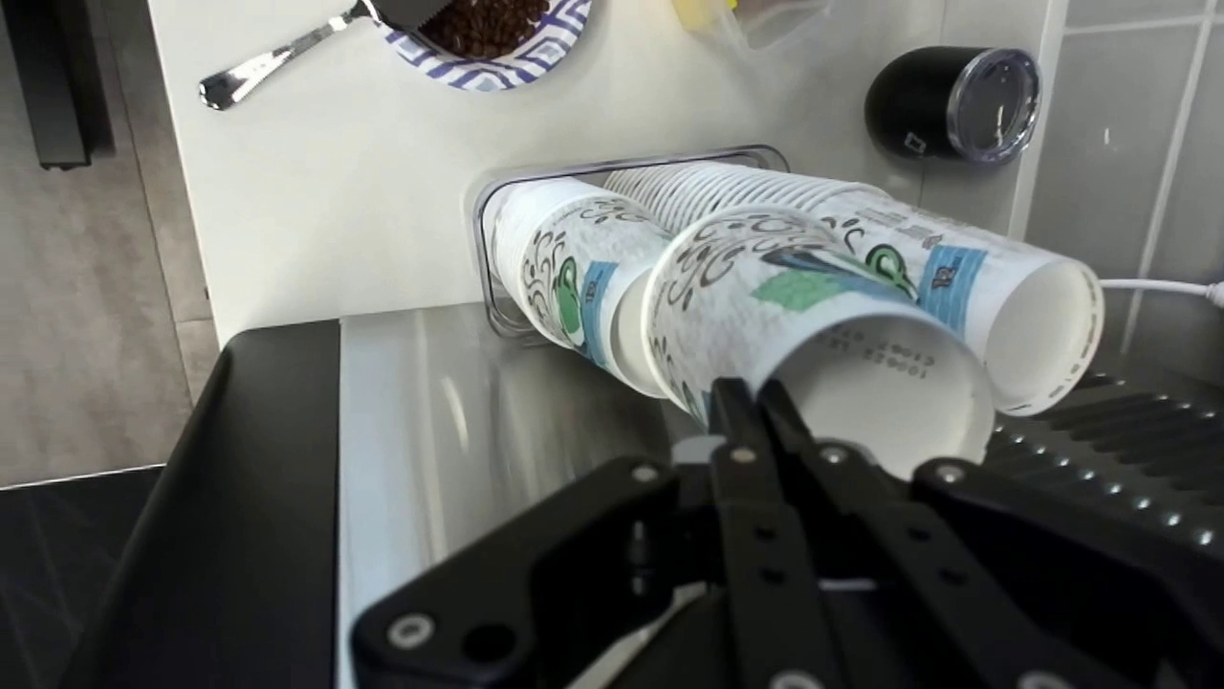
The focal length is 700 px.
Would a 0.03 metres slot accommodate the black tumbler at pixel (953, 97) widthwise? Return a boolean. false
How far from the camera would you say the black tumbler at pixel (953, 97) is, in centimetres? 50 centimetres
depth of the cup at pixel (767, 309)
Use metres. 0.17 metres
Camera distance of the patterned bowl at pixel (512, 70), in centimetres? 46 centimetres
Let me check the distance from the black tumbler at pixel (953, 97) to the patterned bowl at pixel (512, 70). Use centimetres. 31 centimetres
